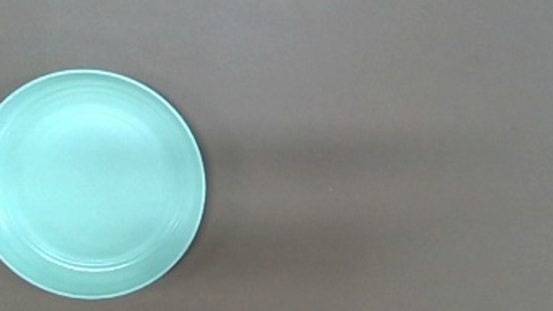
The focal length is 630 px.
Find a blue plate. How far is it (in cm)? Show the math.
Position in the image: (88, 179)
Edge pixels: (36, 285), (138, 83)
Apparent size = sqrt((138 - 36)**2 + (285 - 83)**2) = 226 px
Physical size ~ 19.6 cm
Depth = focal length * physical size / apparent size = 630 * 19.6 / 226 = 54.6 cm
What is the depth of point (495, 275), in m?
0.575
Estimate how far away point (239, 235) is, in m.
0.565
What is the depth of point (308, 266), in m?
0.571
